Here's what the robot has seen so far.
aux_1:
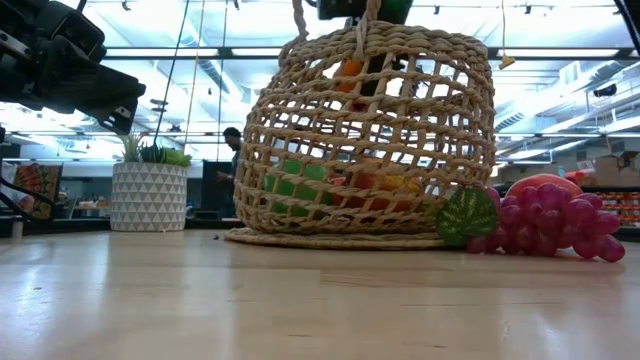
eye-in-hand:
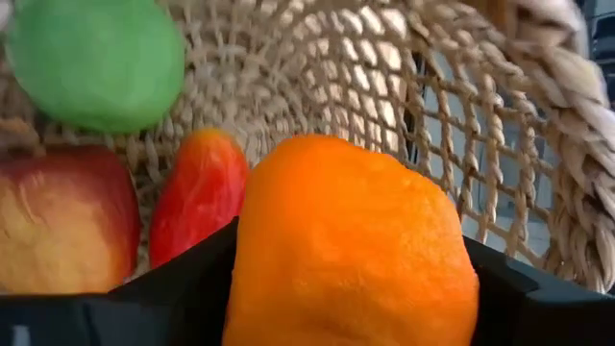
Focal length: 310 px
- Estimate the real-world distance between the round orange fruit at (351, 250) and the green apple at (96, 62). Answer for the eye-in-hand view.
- around 14.9 cm
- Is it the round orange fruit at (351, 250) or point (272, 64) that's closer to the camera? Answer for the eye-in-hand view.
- the round orange fruit at (351, 250)
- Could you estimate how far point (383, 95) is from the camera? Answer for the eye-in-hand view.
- around 25.3 cm
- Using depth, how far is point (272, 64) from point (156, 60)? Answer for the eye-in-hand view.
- around 13.2 cm
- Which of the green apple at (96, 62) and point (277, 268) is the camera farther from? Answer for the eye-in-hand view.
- the green apple at (96, 62)
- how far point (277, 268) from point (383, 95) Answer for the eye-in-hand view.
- around 22.0 cm
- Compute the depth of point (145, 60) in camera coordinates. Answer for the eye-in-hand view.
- around 15.6 cm
